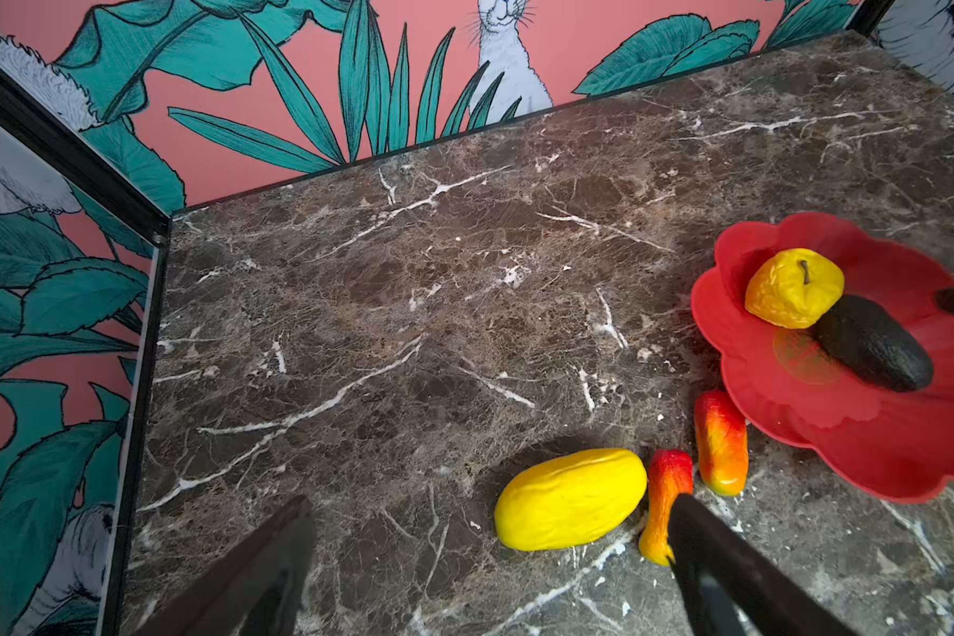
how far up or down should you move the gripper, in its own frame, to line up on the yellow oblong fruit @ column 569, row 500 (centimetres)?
down by 15.4 centimetres
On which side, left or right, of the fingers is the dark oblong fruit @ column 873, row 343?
right
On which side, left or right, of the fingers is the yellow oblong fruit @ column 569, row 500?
right
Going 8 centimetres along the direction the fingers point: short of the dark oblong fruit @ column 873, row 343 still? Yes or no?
yes
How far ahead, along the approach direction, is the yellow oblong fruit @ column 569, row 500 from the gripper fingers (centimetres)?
about 12.0 centimetres
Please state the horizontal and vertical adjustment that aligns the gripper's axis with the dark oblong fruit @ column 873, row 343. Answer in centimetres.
right by 33.0 centimetres, then down by 7.5 centimetres
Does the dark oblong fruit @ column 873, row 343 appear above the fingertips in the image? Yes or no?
yes
